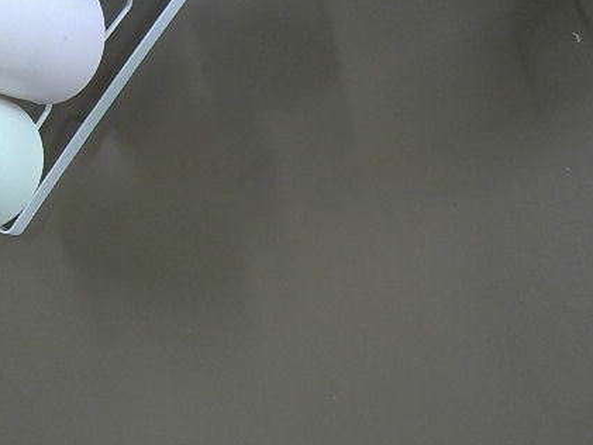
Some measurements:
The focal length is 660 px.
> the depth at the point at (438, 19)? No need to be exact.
427 mm
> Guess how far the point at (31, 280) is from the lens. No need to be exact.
425 mm
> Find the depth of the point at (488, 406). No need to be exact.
396 mm
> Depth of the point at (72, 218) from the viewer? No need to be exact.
428 mm
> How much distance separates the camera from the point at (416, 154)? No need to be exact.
417 mm
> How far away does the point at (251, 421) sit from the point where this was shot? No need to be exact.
405 mm
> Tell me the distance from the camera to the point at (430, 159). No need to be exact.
417 mm
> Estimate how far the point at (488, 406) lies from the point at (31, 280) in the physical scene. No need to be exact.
297 mm
